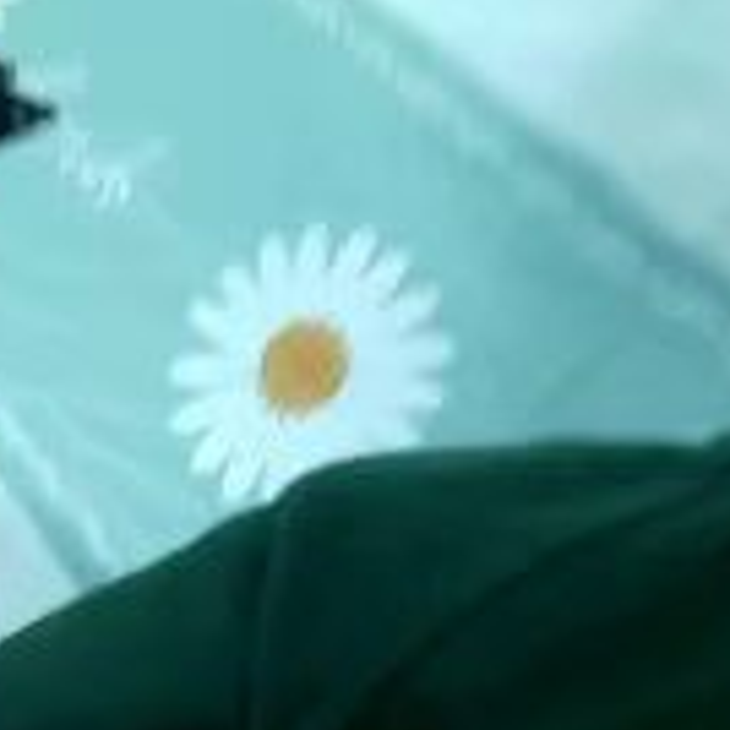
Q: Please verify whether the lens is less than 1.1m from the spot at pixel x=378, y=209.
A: yes
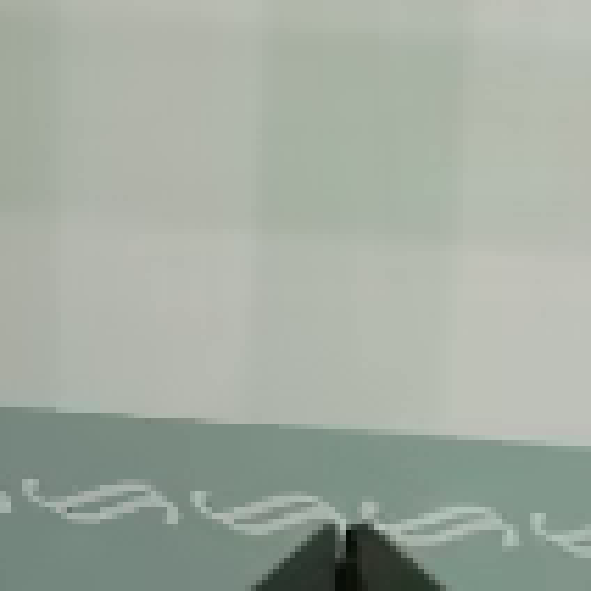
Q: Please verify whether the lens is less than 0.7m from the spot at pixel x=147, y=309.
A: yes
